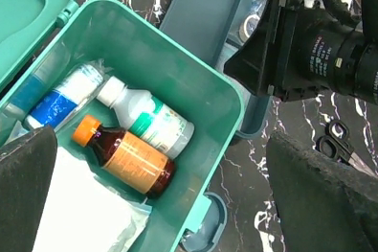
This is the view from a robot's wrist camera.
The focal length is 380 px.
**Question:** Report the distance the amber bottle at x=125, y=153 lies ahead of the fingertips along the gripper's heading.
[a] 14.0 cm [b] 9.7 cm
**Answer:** b

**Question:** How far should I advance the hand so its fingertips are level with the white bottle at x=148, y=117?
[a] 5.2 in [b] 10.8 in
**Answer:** a

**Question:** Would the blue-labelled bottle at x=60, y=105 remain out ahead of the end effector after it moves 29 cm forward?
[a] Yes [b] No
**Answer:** b

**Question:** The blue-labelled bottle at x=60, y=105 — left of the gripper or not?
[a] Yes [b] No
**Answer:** a

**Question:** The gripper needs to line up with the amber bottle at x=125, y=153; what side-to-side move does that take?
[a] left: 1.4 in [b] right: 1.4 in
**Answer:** a

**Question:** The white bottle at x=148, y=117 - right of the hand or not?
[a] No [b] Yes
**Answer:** a

